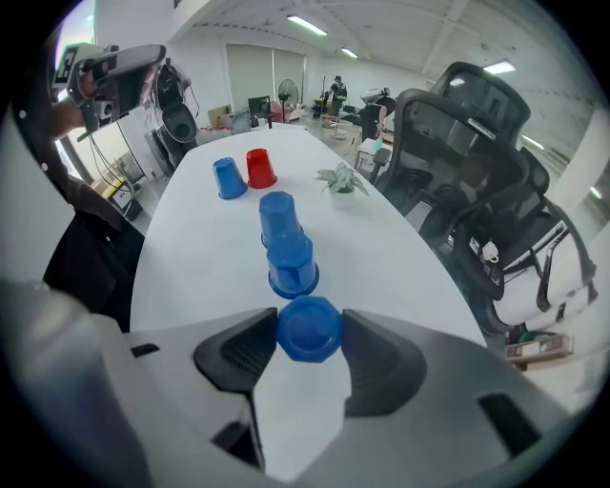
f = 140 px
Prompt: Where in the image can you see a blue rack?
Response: not visible

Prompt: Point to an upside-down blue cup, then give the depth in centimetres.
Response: (310, 328), 8 centimetres

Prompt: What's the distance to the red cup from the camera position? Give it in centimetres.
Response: 29

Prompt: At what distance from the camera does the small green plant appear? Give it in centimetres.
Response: 25

